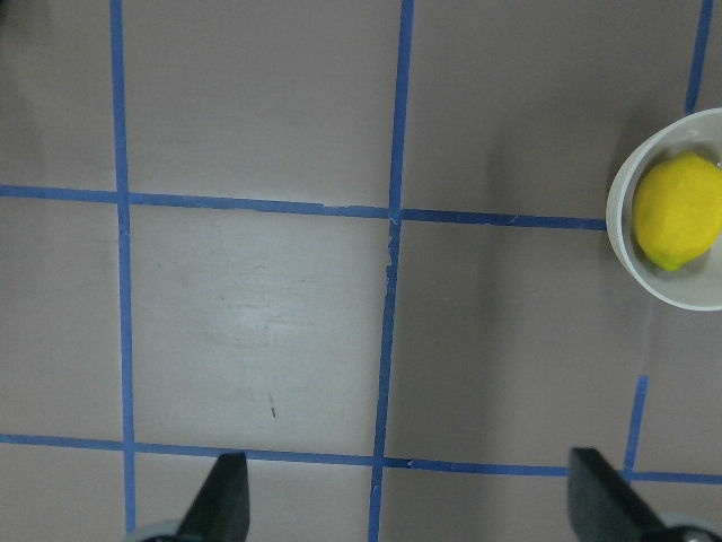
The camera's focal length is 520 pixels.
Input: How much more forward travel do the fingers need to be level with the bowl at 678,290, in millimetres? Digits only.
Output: 269
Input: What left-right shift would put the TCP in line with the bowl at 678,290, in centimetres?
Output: right 24.1
